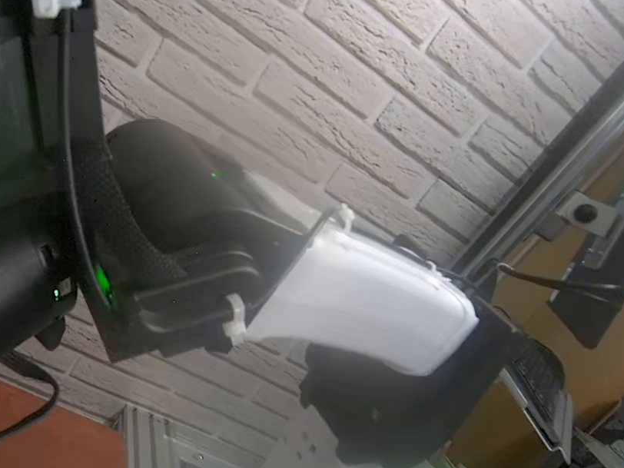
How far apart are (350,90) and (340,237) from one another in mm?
410

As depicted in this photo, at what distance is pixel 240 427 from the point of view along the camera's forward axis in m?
0.831

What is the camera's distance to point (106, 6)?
509mm

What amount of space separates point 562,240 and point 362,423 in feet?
1.776

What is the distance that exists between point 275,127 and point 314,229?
394 mm

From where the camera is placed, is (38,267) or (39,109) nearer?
(39,109)

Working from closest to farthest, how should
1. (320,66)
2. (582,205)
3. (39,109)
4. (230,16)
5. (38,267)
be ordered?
(39,109) → (38,267) → (230,16) → (320,66) → (582,205)

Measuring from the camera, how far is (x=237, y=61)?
57.9 cm

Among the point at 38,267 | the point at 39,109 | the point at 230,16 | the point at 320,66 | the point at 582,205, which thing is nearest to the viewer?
the point at 39,109

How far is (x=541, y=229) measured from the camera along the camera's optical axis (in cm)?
80.0

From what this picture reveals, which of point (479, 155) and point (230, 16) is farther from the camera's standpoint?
point (479, 155)

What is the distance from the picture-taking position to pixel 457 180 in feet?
2.467

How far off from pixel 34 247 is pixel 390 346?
22.7 cm

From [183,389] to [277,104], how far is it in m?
0.416

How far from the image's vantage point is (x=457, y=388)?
0.360 m

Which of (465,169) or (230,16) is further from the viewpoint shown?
(465,169)

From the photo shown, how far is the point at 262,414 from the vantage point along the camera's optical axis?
0.834 metres

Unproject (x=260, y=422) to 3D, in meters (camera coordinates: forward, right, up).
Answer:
(0.839, -0.088, -0.283)

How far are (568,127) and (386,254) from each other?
1.834ft

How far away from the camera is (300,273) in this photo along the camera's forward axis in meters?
0.246

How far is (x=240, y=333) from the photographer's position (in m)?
0.226

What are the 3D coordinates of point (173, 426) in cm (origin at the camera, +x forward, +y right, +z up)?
(77.4, -21.4, -27.9)

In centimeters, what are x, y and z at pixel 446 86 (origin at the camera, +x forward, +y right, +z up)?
(68.5, 14.5, 16.2)
